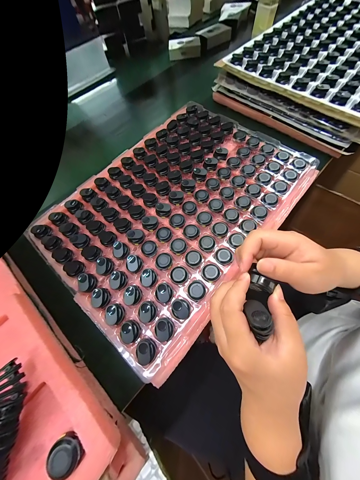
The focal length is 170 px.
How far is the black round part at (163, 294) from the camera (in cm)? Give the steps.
Endpoints: (164, 282), (164, 303)
Actual size: about 3.3 cm
Apparent size = 303 - 282 = 21 px
Distance from the camera = focal length * actual size / apparent size = 170 * 3.3 / 21 = 26.7 cm
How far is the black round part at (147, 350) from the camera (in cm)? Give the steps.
Endpoints: (145, 338), (145, 366)
Actual size: about 3.9 cm
Apparent size = 366 - 338 = 28 px
Distance from the camera = focal length * actual size / apparent size = 170 * 3.9 / 28 = 23.7 cm
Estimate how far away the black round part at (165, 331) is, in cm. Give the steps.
Endpoints: (163, 317), (163, 342)
Actual size: about 3.6 cm
Apparent size = 342 - 317 = 25 px
Distance from the camera = focal length * actual size / apparent size = 170 * 3.6 / 25 = 24.5 cm
